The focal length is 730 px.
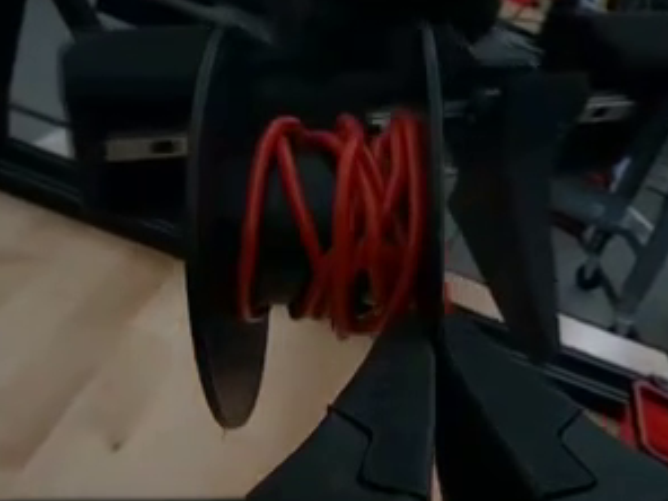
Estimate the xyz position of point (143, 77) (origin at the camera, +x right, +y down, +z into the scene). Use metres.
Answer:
(-0.046, -0.042, 0.176)

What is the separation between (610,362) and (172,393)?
453 mm

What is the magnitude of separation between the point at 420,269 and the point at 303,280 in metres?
0.022

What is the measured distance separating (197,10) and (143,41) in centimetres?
85.9

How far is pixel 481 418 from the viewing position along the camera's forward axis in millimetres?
73

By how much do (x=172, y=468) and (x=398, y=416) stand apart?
1.319ft

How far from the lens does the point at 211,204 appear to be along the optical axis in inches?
4.66

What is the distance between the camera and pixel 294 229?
12.4 centimetres

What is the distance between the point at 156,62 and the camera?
17.9 centimetres

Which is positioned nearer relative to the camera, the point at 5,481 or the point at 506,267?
the point at 506,267

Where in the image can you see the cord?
(353, 224)

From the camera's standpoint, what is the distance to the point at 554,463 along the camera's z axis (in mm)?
62

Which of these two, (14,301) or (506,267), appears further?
(14,301)

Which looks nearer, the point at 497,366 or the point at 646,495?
the point at 646,495

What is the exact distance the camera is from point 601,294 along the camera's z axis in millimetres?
2907

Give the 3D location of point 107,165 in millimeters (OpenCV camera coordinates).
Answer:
(-59, -22, 191)

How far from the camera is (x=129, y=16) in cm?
99.6

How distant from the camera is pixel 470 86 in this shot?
21.2 centimetres
